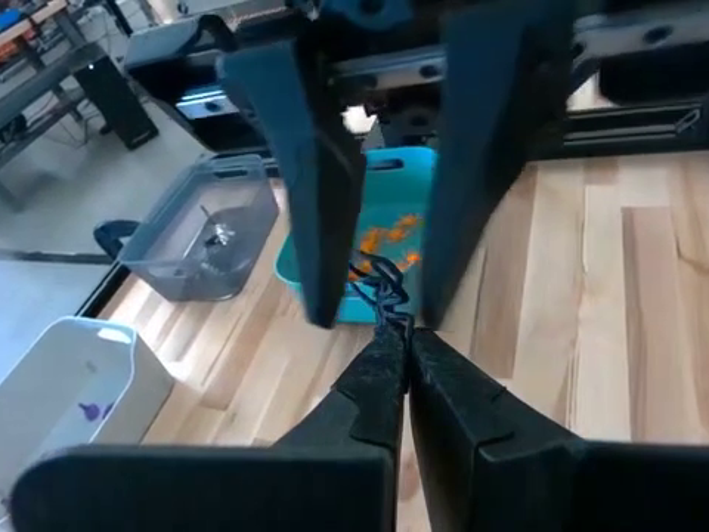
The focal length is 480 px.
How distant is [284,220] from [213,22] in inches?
20.79

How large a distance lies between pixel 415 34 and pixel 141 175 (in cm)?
322.4

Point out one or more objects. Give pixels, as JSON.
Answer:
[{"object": "small black spider-like trinket", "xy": [383, 284]}]

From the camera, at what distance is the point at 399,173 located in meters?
0.569

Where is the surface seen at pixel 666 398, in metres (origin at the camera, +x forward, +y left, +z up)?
(0.352, -0.236, -0.100)

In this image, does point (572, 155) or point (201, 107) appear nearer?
point (201, 107)

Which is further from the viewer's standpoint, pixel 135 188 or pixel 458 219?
pixel 135 188

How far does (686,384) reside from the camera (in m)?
0.355

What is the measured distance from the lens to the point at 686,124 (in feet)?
1.678

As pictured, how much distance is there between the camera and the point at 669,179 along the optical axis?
50.1 centimetres

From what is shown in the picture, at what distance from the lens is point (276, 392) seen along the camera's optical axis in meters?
0.470

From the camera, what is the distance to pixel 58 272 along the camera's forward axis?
253.2 centimetres

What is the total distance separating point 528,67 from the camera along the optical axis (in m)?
0.117

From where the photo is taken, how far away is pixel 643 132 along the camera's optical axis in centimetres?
53.8

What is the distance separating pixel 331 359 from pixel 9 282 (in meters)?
2.838

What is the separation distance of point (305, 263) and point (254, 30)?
0.243ft

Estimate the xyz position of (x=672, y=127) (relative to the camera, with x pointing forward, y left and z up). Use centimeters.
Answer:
(52.6, -35.7, 15.5)

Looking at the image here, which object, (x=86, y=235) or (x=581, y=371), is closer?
(x=581, y=371)
